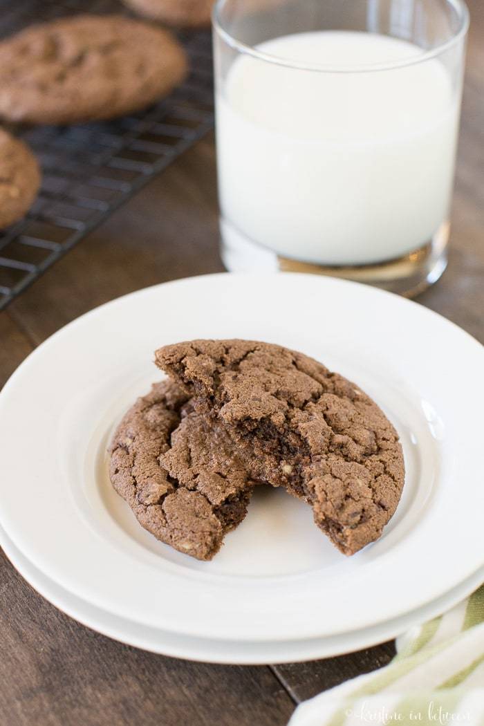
the chocolate cookie seen at <299, 431> end-to-end length - 3 in
the milk seen at <336, 149> grasp width - 3 in
the milk seen at <336, 149> camera range - 17 in
